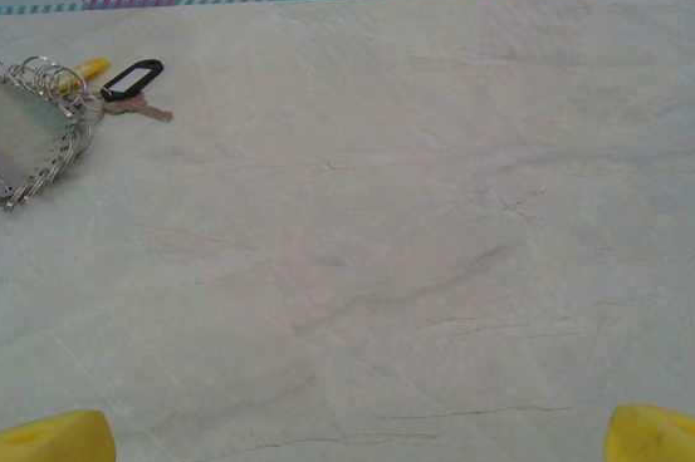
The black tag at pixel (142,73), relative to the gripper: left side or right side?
That's left.
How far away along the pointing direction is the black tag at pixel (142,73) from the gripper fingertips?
Still 10.8in.
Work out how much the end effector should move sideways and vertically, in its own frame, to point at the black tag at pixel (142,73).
Shift 5.5in to the left and 1.3in up.
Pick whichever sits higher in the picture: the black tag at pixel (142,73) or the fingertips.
In the picture, the black tag at pixel (142,73) appears higher than the fingertips.
